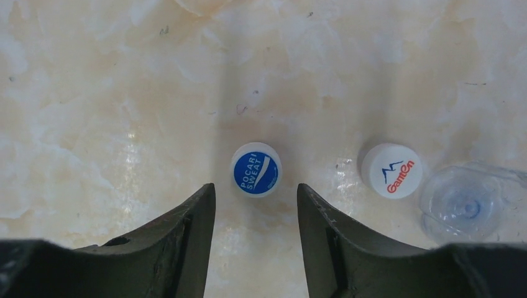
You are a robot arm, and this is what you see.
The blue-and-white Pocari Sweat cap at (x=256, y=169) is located 0.010 m from the end effector's fingertips.
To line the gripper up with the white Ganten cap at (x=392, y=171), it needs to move 0.076 m right.
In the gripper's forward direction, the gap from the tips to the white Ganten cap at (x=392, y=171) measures 0.008 m.
